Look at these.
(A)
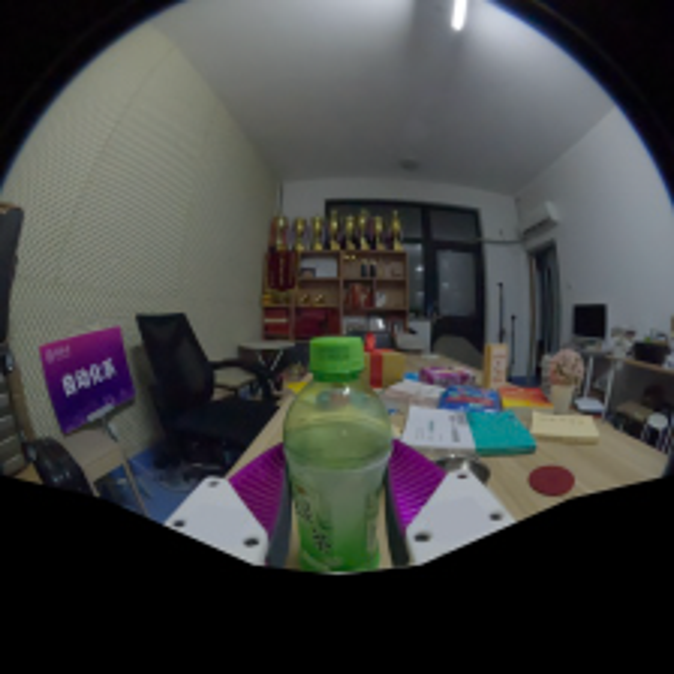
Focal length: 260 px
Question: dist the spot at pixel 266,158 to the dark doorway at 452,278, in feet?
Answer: about 10.0 feet

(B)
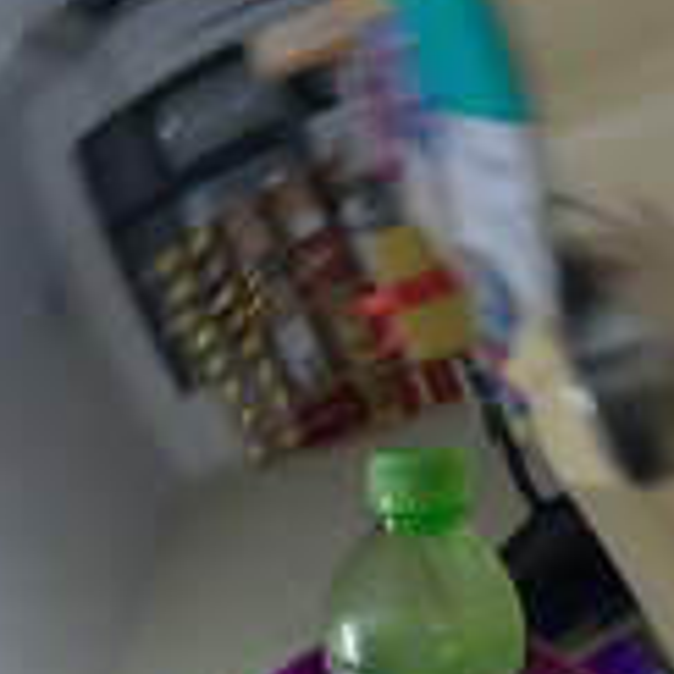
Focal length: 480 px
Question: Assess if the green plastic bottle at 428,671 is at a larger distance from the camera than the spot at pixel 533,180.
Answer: no

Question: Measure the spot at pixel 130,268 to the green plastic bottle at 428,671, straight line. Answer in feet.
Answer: about 12.9 feet

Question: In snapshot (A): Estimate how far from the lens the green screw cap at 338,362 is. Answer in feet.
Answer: about 0.4 feet

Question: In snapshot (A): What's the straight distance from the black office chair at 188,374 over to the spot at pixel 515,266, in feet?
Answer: about 14.2 feet

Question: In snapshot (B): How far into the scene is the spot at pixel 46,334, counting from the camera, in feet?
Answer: about 9.5 feet

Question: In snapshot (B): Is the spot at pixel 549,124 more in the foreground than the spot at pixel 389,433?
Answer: yes

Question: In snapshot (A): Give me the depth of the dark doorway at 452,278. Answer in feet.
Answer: about 11.3 feet

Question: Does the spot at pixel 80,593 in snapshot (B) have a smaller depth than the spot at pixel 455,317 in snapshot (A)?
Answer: yes

